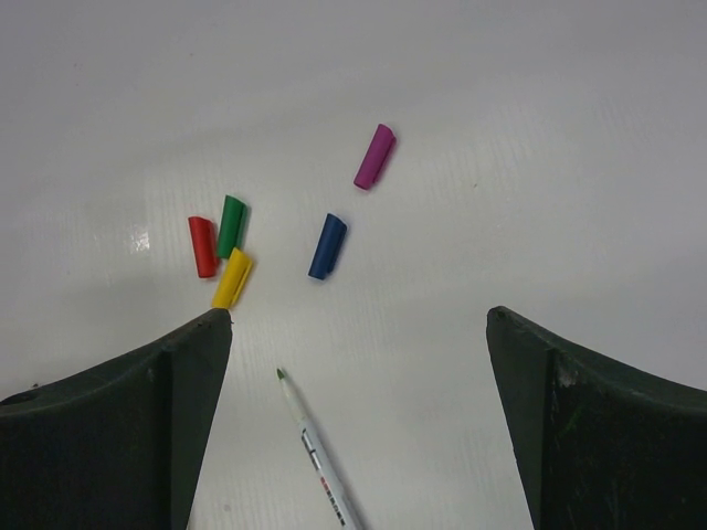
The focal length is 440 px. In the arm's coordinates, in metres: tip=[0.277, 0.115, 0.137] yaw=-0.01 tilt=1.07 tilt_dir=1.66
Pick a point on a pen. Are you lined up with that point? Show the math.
Pen: at (343, 507)
Where the gripper would land, going straight down: (397, 329)
Error right in the image ~ -0.033 m
Error up in the image ~ -0.103 m
Image right, in the arm's axes = (cos(yaw), sin(yaw)) = (cos(-0.01), sin(-0.01)) = (1.000, -0.010)
Image up, in the arm's axes = (-sin(yaw), cos(yaw)) = (0.010, 1.000)
Move = error right * image right + error up * image up = -0.033 * (1.000, -0.010) + (-0.103) * (0.010, 1.000) = (-0.034, -0.103) m
Goal = tip + move = (0.277, 0.115) + (-0.034, -0.103) = (0.243, 0.012) m
Distance to move = sqrt((-0.034)**2 + (-0.103)**2) = 0.108 m
Lined up (within 0.02 m)? 0.108 >= 0.02, so no
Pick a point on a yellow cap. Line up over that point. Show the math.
Yellow cap: at (239, 264)
Where the gripper would land, going straight down: (397, 329)
Error right in the image ~ -0.100 m
Error up in the image ~ 0.043 m
Image right, in the arm's axes = (cos(yaw), sin(yaw)) = (cos(-0.01), sin(-0.01)) = (1.000, -0.010)
Image up, in the arm's axes = (-sin(yaw), cos(yaw)) = (0.010, 1.000)
Move = error right * image right + error up * image up = -0.100 * (1.000, -0.010) + 0.043 * (0.010, 1.000) = (-0.100, 0.044) m
Goal = tip + move = (0.277, 0.115) + (-0.100, 0.044) = (0.177, 0.159) m
Distance to move = sqrt((-0.100)**2 + 0.044**2) = 0.109 m
Lined up before moving (within 0.02 m)? 0.109 >= 0.02, so no
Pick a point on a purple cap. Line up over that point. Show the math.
Purple cap: at (383, 138)
Where the gripper would land, going straight down: (397, 329)
Error right in the image ~ -0.004 m
Error up in the image ~ 0.120 m
Image right, in the arm's axes = (cos(yaw), sin(yaw)) = (cos(-0.01), sin(-0.01)) = (1.000, -0.010)
Image up, in the arm's axes = (-sin(yaw), cos(yaw)) = (0.010, 1.000)
Move = error right * image right + error up * image up = -0.004 * (1.000, -0.010) + 0.120 * (0.010, 1.000) = (-0.003, 0.120) m
Goal = tip + move = (0.277, 0.115) + (-0.003, 0.120) = (0.274, 0.235) m
Distance to move = sqrt((-0.003)**2 + 0.120**2) = 0.120 m
Lined up before moving (within 0.02 m)? 0.120 >= 0.02, so no
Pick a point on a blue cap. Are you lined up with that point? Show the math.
Blue cap: at (335, 229)
Where the gripper would land, going straight down: (397, 329)
Error right in the image ~ -0.037 m
Error up in the image ~ 0.063 m
Image right, in the arm's axes = (cos(yaw), sin(yaw)) = (cos(-0.01), sin(-0.01)) = (1.000, -0.010)
Image up, in the arm's axes = (-sin(yaw), cos(yaw)) = (0.010, 1.000)
Move = error right * image right + error up * image up = -0.037 * (1.000, -0.010) + 0.063 * (0.010, 1.000) = (-0.036, 0.063) m
Goal = tip + move = (0.277, 0.115) + (-0.036, 0.063) = (0.241, 0.178) m
Distance to move = sqrt((-0.036)**2 + 0.063**2) = 0.073 m
Lined up (within 0.02 m)? 0.073 >= 0.02, so no
